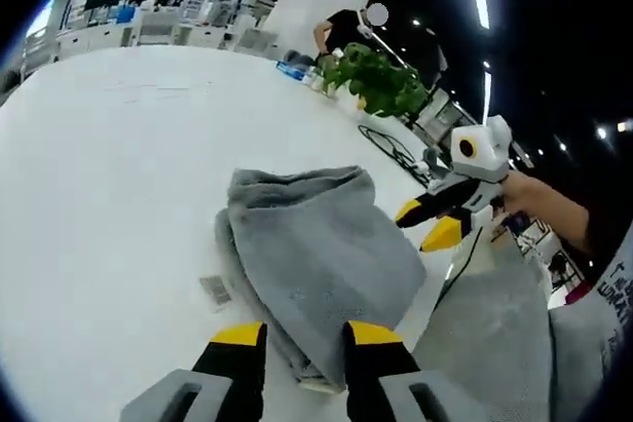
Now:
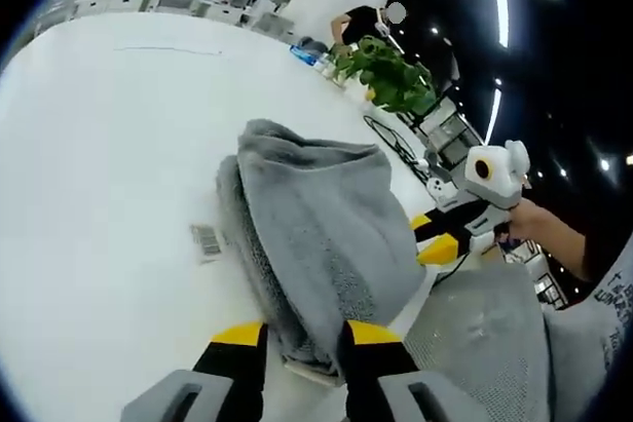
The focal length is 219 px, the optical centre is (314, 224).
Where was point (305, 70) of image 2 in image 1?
[294, 88]
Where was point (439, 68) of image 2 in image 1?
[426, 63]
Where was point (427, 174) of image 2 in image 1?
[428, 175]
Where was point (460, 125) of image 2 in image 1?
[456, 113]
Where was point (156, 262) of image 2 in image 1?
[174, 315]
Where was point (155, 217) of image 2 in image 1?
[167, 273]
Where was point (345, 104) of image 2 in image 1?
[338, 117]
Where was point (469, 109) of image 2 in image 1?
[462, 96]
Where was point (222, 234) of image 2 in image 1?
[229, 282]
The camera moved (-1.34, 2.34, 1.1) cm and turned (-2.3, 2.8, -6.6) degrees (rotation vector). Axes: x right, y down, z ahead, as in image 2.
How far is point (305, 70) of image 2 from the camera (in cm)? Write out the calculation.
Match in image 1: (294, 88)
Lens distortion: too large to triangulate
Depth by eye ≈ 61.9 cm
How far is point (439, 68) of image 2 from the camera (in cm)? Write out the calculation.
Match in image 1: (426, 63)
Lens distortion: too large to triangulate
Depth by eye ≈ 136.6 cm
